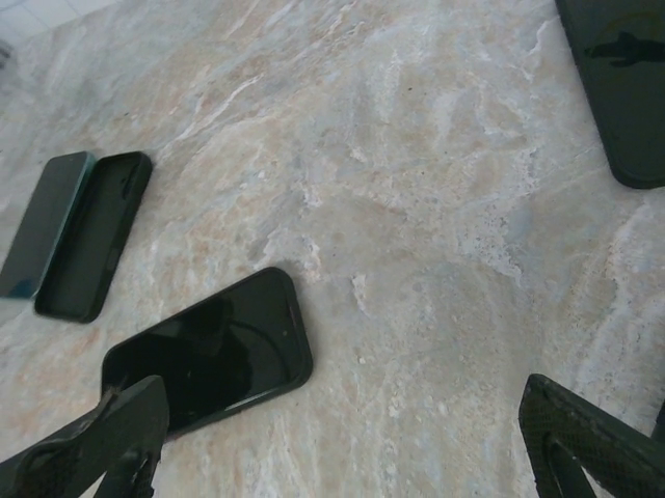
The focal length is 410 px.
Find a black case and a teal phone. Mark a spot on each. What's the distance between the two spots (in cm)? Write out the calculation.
Black case: pixel (95, 232), depth: about 34.0 cm
Teal phone: pixel (42, 224), depth: about 36.9 cm
Gap in the image plane: about 6.8 cm
Depth gap = 36.9 - 34.0 = 2.9 cm
Total distance = sqrt(gap in the image plane^2 + depth gap^2) = sqrt(6.8^2 + 2.9^2) = 7.4 cm
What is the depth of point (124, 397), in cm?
8.0
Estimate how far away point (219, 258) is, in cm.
28.0
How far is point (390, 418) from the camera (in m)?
0.196
